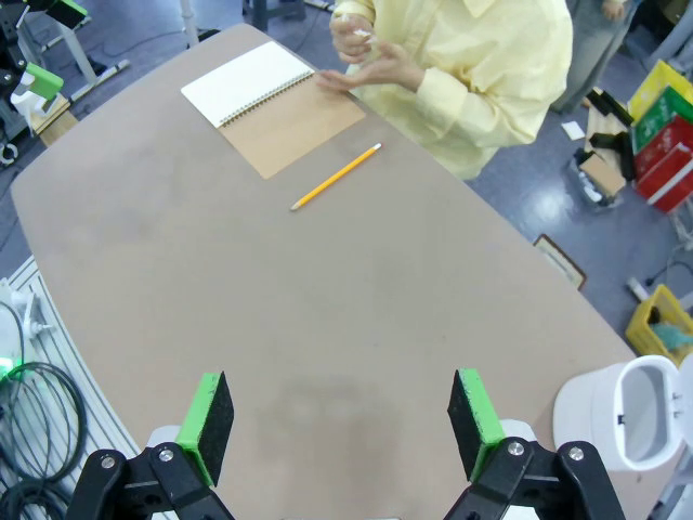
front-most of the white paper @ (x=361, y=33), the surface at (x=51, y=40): The white paper @ (x=361, y=33)
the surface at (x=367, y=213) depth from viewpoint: 553 millimeters
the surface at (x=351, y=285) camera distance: 512 millimeters
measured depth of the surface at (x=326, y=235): 536 millimeters
